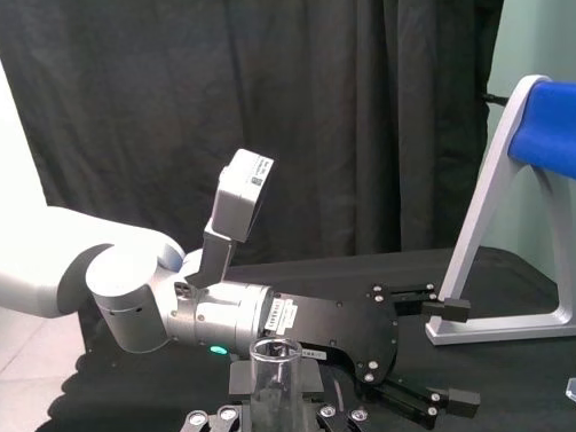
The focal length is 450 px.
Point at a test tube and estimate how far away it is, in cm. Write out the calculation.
Position in the image: (277, 402)
Opposite edges: (251, 402), (301, 401)
Size in pixels = √((301 − 251)² + (402 − 401)²) = 50 px
True size ≈ 1.7 cm
Depth = focal length × true size ÷ size in pixels = 450 × 1.7 ÷ 50 = 15.3 cm
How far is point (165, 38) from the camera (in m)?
1.143
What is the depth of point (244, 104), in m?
1.164
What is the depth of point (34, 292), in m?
0.383
